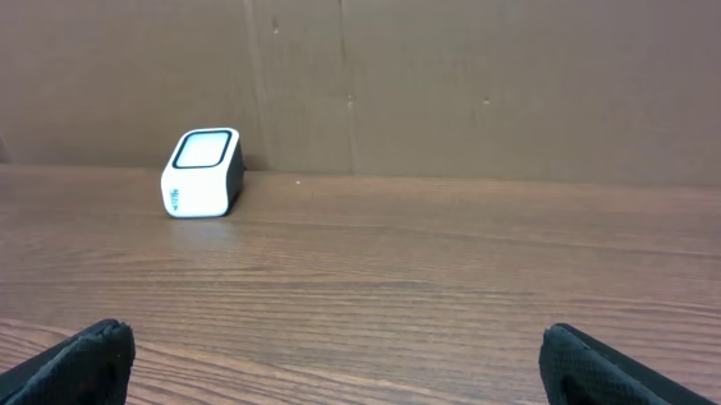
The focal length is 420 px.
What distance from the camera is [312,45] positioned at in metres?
0.58

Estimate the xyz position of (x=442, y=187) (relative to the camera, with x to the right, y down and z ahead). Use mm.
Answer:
(117, -22, 596)

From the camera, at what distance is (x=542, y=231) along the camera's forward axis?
18.80 inches

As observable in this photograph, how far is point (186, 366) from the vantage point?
1.079 ft

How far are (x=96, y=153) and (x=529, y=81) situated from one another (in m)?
0.78

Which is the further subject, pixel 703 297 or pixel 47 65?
pixel 47 65

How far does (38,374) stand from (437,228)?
457 millimetres

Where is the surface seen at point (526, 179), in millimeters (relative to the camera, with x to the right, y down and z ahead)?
(237, -33, 603)

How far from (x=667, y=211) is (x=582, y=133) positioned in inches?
5.33

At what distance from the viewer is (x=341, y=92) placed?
606 millimetres

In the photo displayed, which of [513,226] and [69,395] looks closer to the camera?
[69,395]

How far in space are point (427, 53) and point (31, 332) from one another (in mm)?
539

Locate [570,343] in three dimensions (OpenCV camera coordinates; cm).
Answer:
(4.3, 2.9, 8.8)

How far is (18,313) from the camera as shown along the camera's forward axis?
0.39 m

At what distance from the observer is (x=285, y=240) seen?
0.49 m

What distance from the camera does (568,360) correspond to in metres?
0.09

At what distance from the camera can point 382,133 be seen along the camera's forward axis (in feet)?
2.04

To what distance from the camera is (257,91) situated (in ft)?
2.09

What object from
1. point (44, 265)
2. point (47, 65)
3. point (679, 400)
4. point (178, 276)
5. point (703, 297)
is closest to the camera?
point (679, 400)

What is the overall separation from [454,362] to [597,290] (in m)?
0.16

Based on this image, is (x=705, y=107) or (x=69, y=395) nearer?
(x=69, y=395)

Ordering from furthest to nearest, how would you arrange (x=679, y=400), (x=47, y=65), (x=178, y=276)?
(x=47, y=65), (x=178, y=276), (x=679, y=400)

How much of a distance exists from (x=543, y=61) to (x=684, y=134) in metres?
0.20
